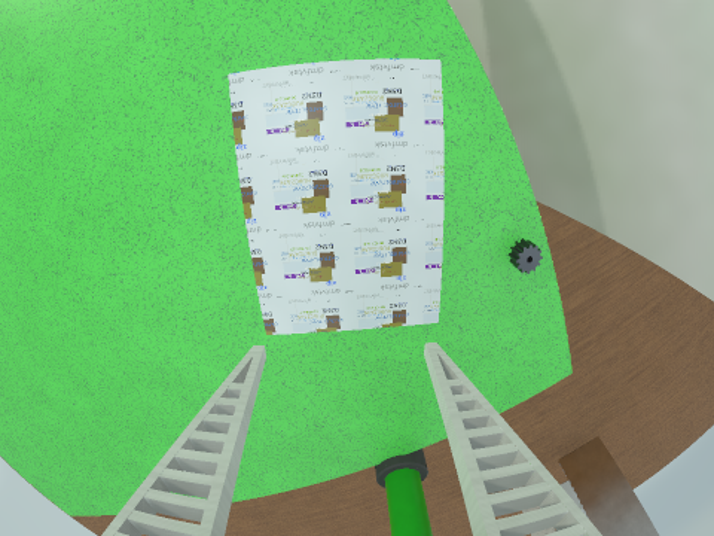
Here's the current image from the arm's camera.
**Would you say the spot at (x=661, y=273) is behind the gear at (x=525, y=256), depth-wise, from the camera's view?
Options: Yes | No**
Yes

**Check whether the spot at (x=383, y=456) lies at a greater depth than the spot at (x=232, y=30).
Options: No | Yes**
Yes

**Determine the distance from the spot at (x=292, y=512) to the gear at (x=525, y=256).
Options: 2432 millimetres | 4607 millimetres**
2432 millimetres

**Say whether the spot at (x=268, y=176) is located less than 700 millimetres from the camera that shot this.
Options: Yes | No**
Yes

